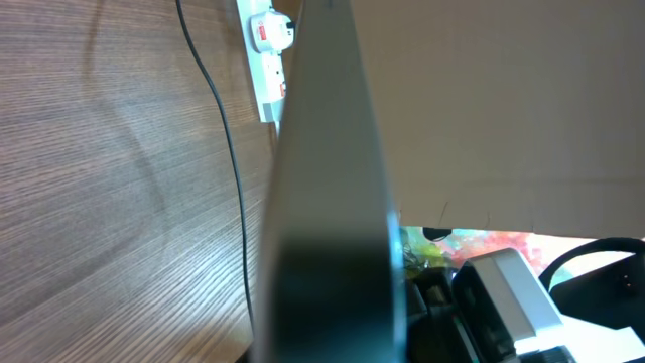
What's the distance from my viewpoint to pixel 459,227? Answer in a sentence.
In this image, the depth of pixel 459,227 is roughly 86.0 cm.

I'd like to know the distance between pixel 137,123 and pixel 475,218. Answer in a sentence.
A string stretched from pixel 137,123 to pixel 475,218 would measure 78.5 cm.

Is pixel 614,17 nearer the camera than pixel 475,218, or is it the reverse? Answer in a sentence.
Between pixel 614,17 and pixel 475,218, the lens is nearest to pixel 614,17.

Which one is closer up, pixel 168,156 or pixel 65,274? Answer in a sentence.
Of pixel 168,156 and pixel 65,274, nearest the camera position is pixel 65,274.

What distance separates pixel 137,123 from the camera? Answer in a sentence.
The range from the camera to pixel 137,123 is 31.7 cm.

